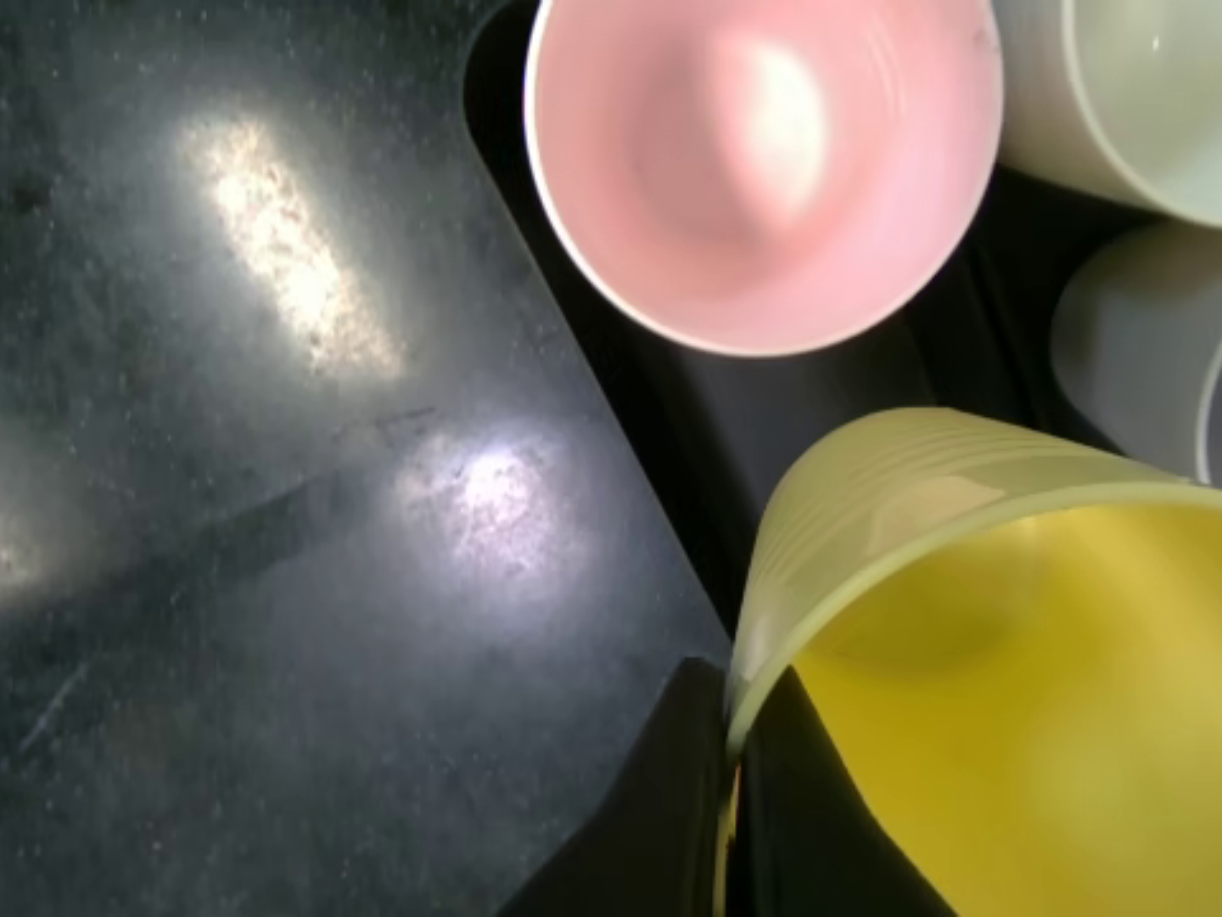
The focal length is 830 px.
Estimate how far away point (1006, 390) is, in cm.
22.9
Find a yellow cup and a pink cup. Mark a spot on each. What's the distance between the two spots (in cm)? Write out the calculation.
Yellow cup: pixel (1144, 691), depth ≈ 12.8 cm
Pink cup: pixel (765, 131), depth ≈ 19.7 cm
Gap across the image ≈ 12.6 cm
Depth gap = 19.7 - 12.8 = 6.9 cm
Distance = √(gap across the image² + depth gap²) = √(12.6² + 6.9²) = 14.4 cm
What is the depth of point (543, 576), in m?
0.24
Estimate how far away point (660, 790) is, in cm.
6.8
